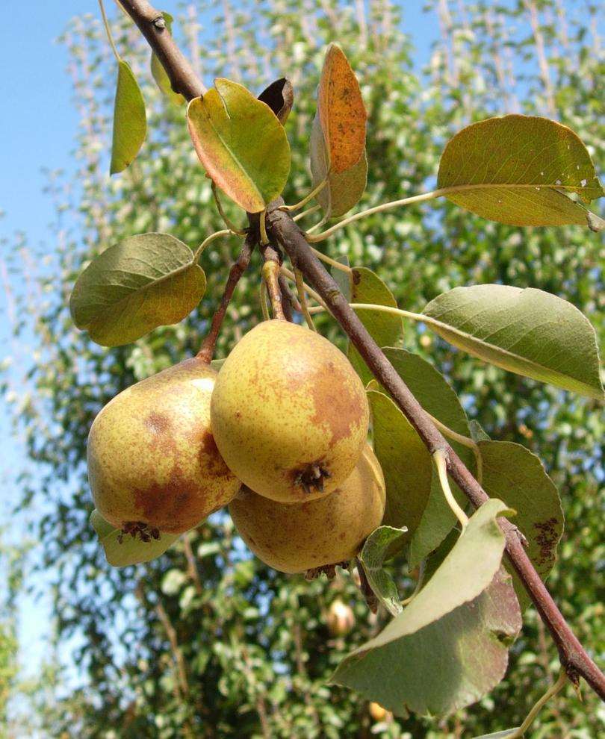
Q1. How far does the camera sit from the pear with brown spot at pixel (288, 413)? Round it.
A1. Depth: 17 in.

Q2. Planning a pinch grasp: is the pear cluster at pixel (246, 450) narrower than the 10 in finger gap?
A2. yes

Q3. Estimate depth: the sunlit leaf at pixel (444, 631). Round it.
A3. Roughly 15 in.

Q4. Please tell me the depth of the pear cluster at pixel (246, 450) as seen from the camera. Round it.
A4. Looks like 17 in.

